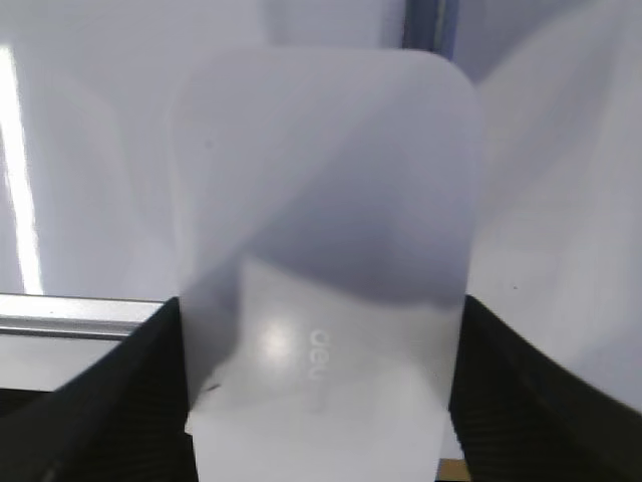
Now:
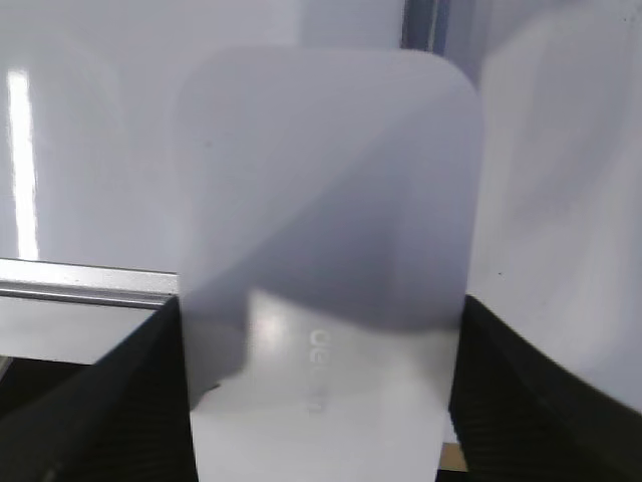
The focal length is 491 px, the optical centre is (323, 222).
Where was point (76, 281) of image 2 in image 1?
[75, 315]
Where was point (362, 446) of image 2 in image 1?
out of view
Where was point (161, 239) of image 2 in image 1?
[158, 268]
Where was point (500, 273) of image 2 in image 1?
[506, 284]
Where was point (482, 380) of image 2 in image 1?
on the gripper
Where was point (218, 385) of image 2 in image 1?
moved
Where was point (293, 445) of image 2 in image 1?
out of view
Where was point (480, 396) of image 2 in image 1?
on the gripper
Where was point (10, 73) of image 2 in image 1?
out of view
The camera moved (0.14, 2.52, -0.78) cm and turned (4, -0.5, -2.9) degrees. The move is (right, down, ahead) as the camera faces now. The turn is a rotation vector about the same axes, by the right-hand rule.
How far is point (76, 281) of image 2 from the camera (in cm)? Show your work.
Match in image 1: (75, 315)
Lens distortion: small
With the camera's turn undone = (75, 315) rotated by (-4, 0.5, 2.9) degrees = (71, 338)
Parallax in y = 338 - 281 = 57 px
Pixels from centre = 338 - 222 = 116 px
Depth = (focal length * move down - pixels from centre * move ahead) / parallax = (491 * 2.52 - 116 * (-0.78)) / 57 = (1237.32 - (-90.48)) / 57 = 1327.8 / 57 = 23.3 cm
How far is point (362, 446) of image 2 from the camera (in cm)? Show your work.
Match in image 1: out of view, so can't triangulate
Depth ≈ 11.8 cm
